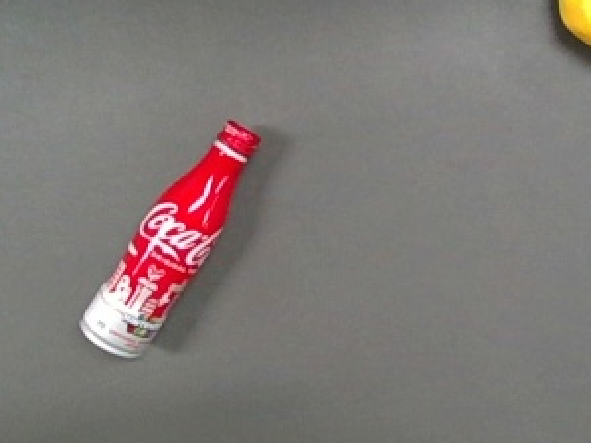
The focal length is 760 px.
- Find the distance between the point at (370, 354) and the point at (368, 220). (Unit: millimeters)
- The point at (370, 354) and the point at (368, 220) are 105 millimeters apart.
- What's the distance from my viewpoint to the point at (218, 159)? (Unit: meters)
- Along the camera's viewing axis, the point at (218, 159) is 0.561 meters out.
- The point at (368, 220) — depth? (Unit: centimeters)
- The camera sees the point at (368, 220) at a depth of 58.4 centimeters.
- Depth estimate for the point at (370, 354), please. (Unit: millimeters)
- The range from the camera to the point at (370, 354) is 594 millimeters.
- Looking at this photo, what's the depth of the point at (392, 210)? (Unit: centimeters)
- Measured from the camera, the point at (392, 210) is 58.2 centimeters away.
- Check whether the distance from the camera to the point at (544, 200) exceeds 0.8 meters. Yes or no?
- no
